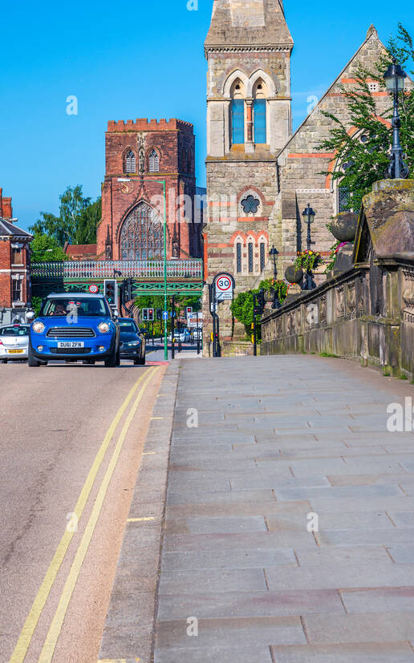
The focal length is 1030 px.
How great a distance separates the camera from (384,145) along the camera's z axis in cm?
2736

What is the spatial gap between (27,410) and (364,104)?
18550mm

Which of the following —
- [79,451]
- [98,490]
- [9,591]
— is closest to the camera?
[9,591]

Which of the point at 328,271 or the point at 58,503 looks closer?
the point at 58,503

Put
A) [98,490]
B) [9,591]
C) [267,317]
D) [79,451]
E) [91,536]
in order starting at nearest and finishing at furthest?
[9,591]
[91,536]
[98,490]
[79,451]
[267,317]

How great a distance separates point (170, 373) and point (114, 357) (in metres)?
4.27

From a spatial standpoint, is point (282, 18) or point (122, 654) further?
point (282, 18)

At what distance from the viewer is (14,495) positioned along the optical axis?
7.82 meters

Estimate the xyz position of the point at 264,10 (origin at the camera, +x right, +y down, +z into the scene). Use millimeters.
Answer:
(3281, -18263, 57725)

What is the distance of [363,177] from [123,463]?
19.5m

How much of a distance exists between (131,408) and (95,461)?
148 inches

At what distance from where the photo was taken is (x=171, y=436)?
31.2ft

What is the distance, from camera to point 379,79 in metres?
39.5

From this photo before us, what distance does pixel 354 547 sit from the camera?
5602 millimetres

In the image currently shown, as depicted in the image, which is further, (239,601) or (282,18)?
(282,18)

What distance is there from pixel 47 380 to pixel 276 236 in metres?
38.6

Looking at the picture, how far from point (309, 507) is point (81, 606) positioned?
168cm

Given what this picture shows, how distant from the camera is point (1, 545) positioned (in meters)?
6.51

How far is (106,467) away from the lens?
29.5ft

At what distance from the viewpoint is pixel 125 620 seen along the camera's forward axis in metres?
4.73

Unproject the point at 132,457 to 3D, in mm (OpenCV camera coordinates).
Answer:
(-675, 1140, 9514)

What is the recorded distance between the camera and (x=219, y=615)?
4696 mm

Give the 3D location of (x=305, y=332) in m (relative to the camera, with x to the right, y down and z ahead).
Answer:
(2.19, 0.01, 23.17)
